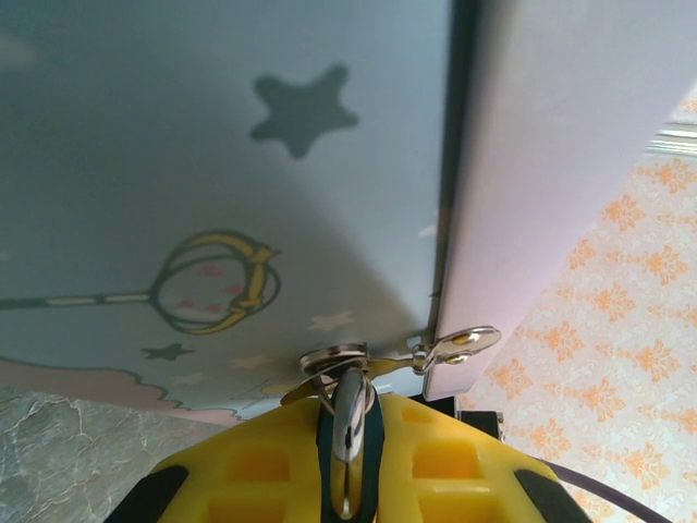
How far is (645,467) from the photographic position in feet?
1.886

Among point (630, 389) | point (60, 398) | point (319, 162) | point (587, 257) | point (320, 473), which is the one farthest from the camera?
point (587, 257)

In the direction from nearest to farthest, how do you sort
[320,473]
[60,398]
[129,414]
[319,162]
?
[319,162] → [320,473] → [60,398] → [129,414]

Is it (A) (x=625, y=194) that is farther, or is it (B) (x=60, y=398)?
(A) (x=625, y=194)

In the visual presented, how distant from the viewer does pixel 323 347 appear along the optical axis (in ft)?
0.257

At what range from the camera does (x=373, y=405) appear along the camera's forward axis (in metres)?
0.077

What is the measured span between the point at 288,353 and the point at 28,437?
105 mm

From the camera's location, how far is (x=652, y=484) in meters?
0.569

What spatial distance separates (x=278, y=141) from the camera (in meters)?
0.039

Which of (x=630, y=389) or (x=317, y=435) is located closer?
(x=317, y=435)

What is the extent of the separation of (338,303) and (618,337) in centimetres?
69.1

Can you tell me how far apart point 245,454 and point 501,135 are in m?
0.059

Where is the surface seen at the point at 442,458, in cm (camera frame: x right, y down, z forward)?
(1.6, 3.2, 7.0)

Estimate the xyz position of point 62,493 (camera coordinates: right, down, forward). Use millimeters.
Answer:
(-96, 79, 145)

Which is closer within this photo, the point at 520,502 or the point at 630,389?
the point at 520,502

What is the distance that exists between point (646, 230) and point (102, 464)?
0.744 m

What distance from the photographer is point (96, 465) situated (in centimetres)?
15.8

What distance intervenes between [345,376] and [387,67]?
52 millimetres

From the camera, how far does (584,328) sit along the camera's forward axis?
63.1 cm

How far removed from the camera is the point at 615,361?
0.612 meters

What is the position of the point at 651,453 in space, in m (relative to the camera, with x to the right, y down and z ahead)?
(0.420, 0.260, 0.577)

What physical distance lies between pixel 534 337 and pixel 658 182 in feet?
1.016

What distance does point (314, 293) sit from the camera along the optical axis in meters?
0.062
